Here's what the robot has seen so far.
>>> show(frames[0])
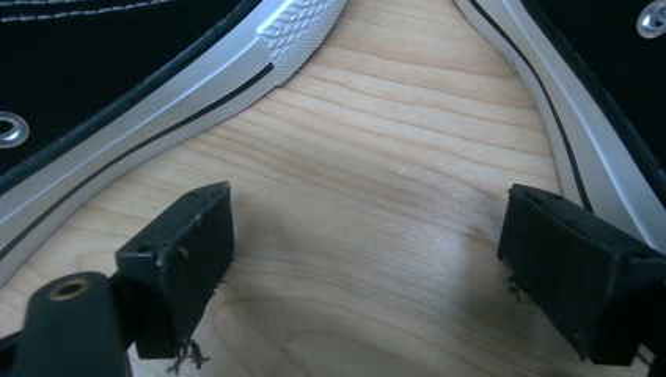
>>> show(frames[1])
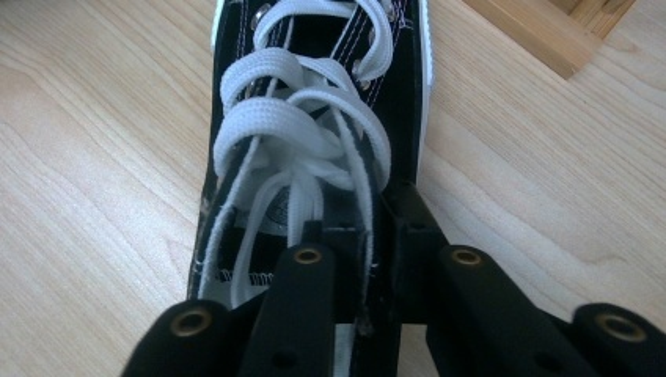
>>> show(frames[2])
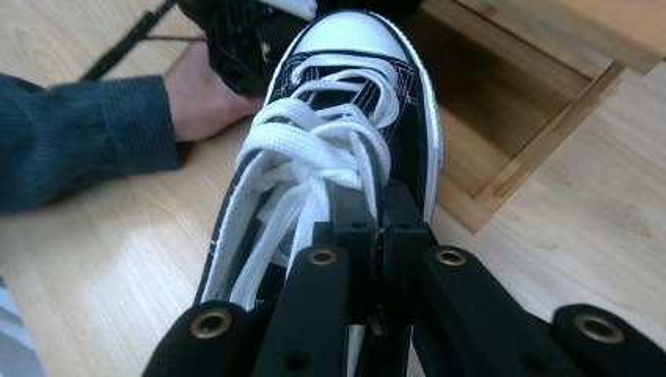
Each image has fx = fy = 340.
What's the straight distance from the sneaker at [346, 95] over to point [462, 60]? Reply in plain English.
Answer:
I'd say 268 millimeters.
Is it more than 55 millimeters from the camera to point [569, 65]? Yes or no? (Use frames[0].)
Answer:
Yes
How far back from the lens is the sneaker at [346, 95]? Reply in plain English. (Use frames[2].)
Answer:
140 millimeters, roughly.
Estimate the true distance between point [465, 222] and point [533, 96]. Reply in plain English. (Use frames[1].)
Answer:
Around 73 millimeters.
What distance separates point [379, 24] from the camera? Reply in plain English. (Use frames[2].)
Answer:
Depth: 161 millimeters.
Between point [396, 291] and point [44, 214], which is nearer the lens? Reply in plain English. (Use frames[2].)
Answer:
Point [396, 291] is nearer.
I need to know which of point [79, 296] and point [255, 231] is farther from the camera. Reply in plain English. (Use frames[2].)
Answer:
Point [79, 296] is further.
